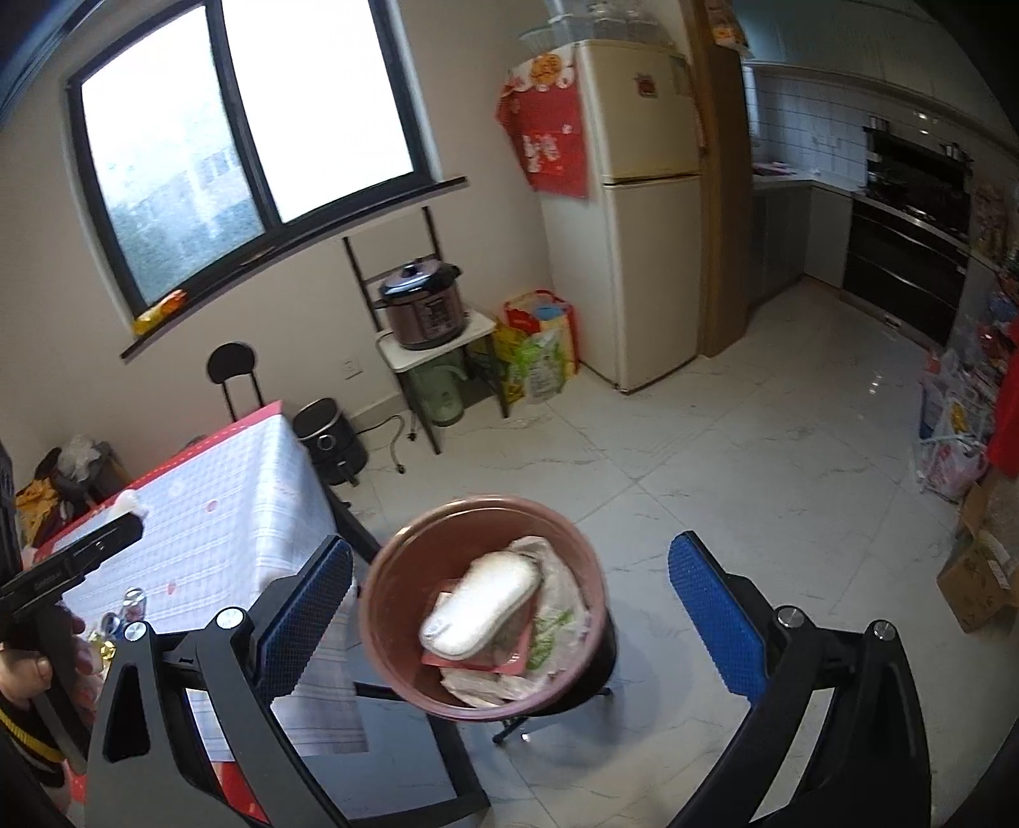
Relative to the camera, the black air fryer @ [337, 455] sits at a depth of 1448 millimetres.
